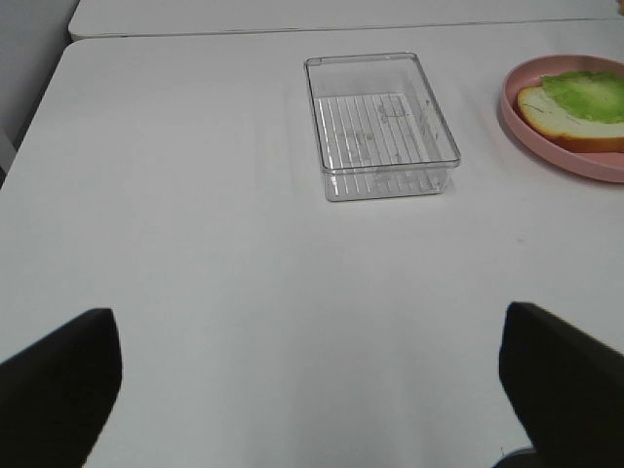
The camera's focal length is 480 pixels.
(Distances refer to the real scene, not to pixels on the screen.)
| Distance (the spot at 615,390, the spot at 404,132) | 0.49 m |
| the spot at 269,57 camera range | 0.65 m |
| the spot at 20,60 observed depth | 0.59 m |
